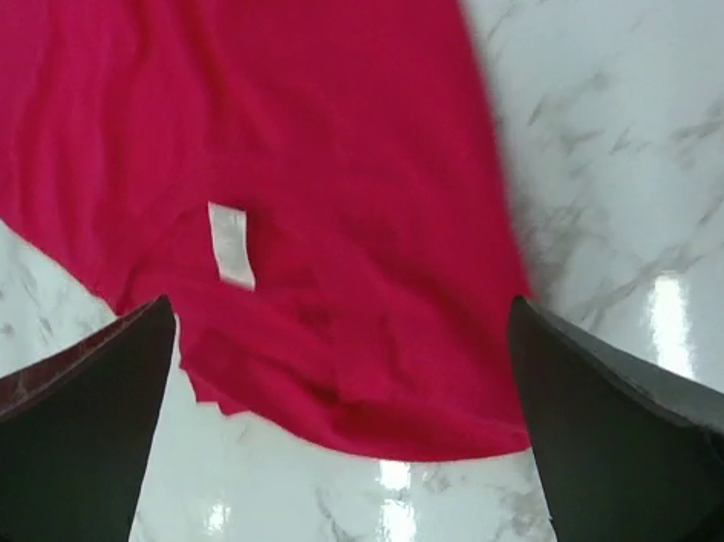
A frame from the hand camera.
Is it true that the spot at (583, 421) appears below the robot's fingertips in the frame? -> Yes
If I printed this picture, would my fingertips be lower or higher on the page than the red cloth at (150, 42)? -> Lower
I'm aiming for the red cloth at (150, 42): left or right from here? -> Left
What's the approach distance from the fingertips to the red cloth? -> Approximately 0.229 m
